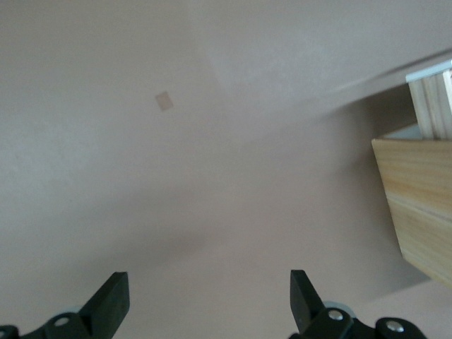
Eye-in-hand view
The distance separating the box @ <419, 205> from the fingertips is 42 centimeters.
